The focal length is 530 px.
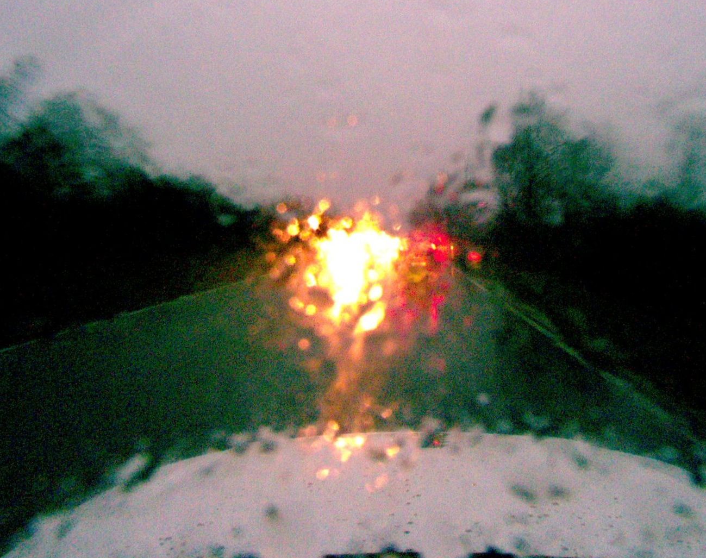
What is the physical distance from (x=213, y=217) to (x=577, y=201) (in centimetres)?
2017

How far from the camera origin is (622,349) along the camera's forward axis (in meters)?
6.78

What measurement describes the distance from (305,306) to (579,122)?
44.2 ft

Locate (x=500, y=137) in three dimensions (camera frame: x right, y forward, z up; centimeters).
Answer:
(737, 2513, 694)

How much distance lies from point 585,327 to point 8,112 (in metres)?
17.4

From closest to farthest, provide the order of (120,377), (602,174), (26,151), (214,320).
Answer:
(120,377) < (214,320) < (26,151) < (602,174)

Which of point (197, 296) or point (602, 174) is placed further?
point (602, 174)

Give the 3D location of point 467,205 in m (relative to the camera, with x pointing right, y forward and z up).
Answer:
(10.98, 48.92, 6.91)

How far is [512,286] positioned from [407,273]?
4292 millimetres

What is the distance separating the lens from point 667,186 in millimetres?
11605

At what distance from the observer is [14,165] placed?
15.5 metres

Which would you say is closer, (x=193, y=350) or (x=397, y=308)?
(x=193, y=350)

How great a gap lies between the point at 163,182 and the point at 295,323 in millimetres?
16086

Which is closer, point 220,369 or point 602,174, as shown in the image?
point 220,369

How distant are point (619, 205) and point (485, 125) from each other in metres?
11.2

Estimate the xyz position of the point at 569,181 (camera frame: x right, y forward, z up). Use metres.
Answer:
(8.19, 18.91, 3.60)

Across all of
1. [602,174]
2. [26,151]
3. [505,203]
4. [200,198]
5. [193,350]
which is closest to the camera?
[193,350]

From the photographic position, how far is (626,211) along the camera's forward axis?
1292 cm

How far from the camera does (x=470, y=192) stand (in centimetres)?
4888

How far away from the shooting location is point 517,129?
24820 mm

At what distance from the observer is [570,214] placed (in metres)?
18.2

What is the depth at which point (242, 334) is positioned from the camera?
8.49 metres

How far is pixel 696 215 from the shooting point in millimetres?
11145
